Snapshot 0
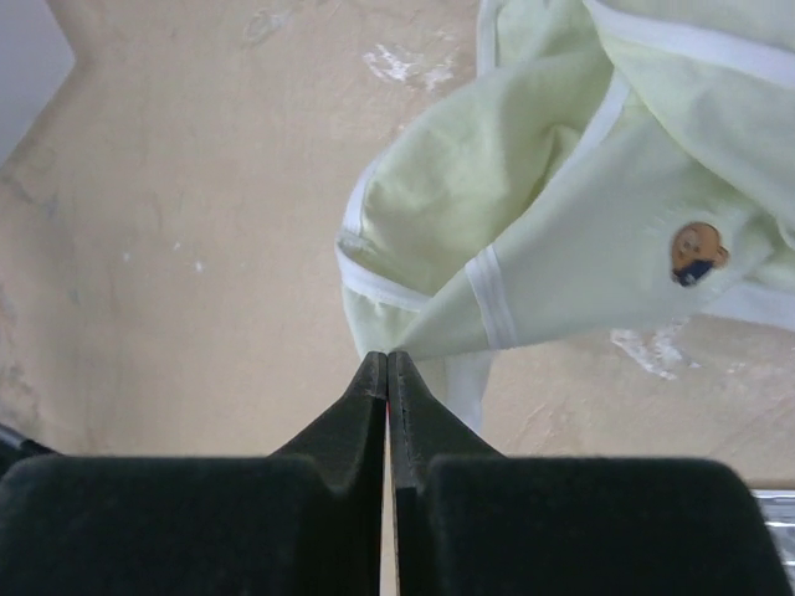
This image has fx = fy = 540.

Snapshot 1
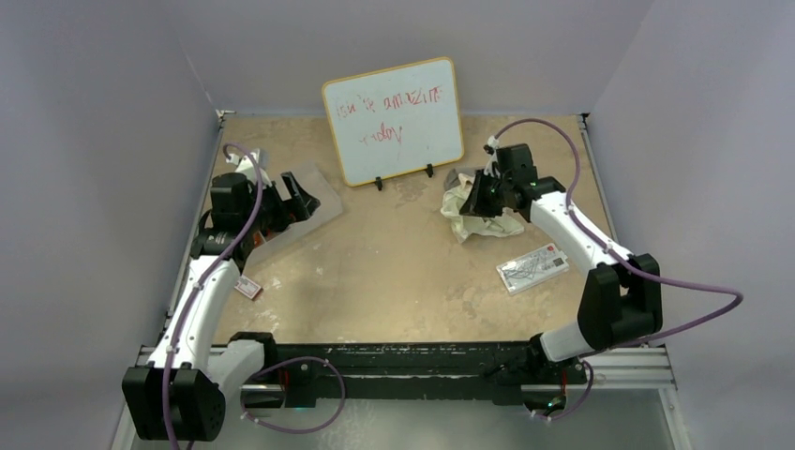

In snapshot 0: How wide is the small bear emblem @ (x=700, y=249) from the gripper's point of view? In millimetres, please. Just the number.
19

